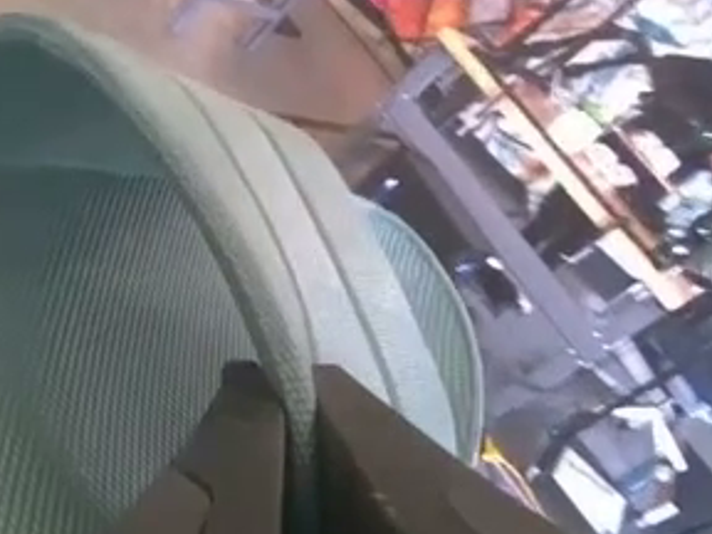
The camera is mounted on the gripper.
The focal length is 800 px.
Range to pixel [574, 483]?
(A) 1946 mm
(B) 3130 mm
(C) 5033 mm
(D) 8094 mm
(B)

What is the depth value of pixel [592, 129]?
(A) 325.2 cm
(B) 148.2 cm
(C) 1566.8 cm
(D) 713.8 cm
(A)

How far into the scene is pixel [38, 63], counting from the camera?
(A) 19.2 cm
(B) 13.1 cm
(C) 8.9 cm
(B)

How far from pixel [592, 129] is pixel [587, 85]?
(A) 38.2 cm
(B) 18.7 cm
(A)

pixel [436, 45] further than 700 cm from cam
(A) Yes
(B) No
(B)

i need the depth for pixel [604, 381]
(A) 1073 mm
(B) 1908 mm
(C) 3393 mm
(C)

